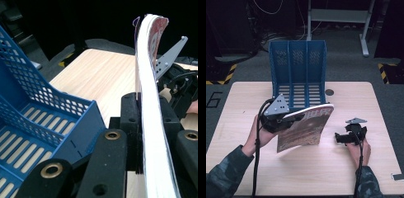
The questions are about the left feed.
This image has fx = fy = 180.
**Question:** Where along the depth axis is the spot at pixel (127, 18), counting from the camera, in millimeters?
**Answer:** I'd say 1348mm.

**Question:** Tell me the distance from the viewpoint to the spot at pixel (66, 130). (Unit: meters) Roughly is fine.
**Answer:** Approximately 0.43m.

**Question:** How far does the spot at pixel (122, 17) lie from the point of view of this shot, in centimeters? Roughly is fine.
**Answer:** Looks like 137cm.

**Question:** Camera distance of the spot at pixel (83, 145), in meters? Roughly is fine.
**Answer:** Looks like 0.35m.

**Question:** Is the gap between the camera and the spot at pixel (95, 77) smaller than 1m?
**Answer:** yes

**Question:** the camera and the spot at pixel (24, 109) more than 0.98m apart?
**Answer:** no

